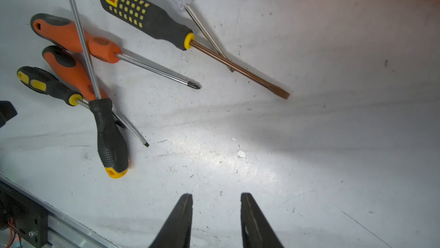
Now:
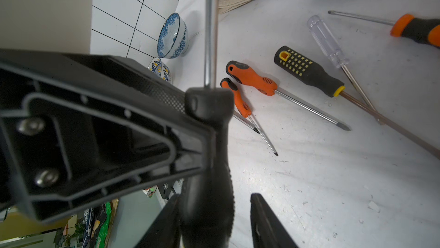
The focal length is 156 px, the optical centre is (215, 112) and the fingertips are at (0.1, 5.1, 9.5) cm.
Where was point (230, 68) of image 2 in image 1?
[37, 26]
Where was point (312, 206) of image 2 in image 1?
[198, 176]
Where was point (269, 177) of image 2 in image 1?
[153, 164]
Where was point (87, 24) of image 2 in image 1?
out of view
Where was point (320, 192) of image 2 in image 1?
[201, 159]
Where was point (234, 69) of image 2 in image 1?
[44, 27]
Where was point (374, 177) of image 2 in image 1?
[237, 127]
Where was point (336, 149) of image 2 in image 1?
[204, 110]
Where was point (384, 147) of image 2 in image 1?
[239, 95]
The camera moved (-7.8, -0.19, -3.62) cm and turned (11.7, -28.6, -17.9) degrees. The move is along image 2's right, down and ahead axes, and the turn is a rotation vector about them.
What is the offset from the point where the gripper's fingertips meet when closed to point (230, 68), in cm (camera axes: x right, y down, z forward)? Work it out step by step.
Same point in image 1: (37, 26)
Lens distortion: small
Without the rotation = (37, 26) rotated by (-11.7, 28.6, 17.9) degrees = (181, 57)
Parallax in x = 181 - 230 = -49 px
Pixels from centre = 181 - 215 = -34 px
Depth = (focal length · move right - pixels from centre · move ahead) / parallax = (156 · (-7.8) - (-34) · (-3.62)) / (-49) = (-1216.8 - 123.08) / (-49) = -1339.88 / (-49) = 27.3 cm
Right of the camera ≈ 2.6 cm
Down from the camera ≈ -7.2 cm
From the fingertips = (right, down, depth) - fingertips = (2.6, -7.2, 27.3) - (0.1, 5.1, 9.5) = (2.5, -12.3, 17.8) cm
Would closing now pinch that exact spot? no
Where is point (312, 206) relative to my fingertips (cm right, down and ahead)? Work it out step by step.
Same point in image 1: (198, 176)
Lens distortion: small
Without the rotation = (198, 176) rotated by (-11.7, 28.6, 17.9) degrees = (252, 224)
Parallax in x = 252 - 312 = -60 px
Pixels from centre = 252 - 215 = 37 px
Depth = (focal length · move right - pixels from centre · move ahead) / parallax = (156 · (-7.8) - 37 · (-3.62)) / (-60) = (-1216.8 - (-133.94)) / (-60) = -1082.86 / (-60) = 18.0 cm
Right of the camera ≈ 11.2 cm
Down from the camera ≈ 10.1 cm
From the fingertips = (right, down, depth) - fingertips = (11.2, 10.1, 18.0) - (0.1, 5.1, 9.5) = (11.1, 5.0, 8.5) cm
Would closing now pinch that exact spot? no
